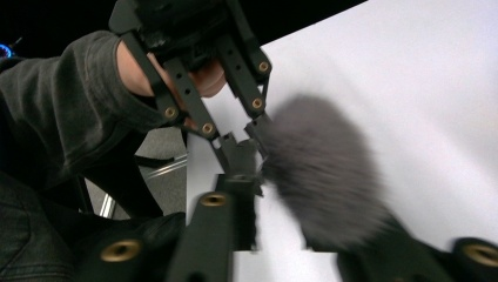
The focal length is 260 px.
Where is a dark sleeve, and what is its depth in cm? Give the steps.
Location: (72, 111)
Edges: (50, 59), (102, 153)
Size in pixels = sqrt((102 - 50)^2 + (153 - 59)^2) = 107 px
Real size ≈ 11.9 cm
Distance from the camera = focal length * real size / size in pixels = 260 * 11.9 / 107 = 28.9 cm
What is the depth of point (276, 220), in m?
0.231
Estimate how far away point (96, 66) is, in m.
0.234
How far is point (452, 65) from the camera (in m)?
0.277
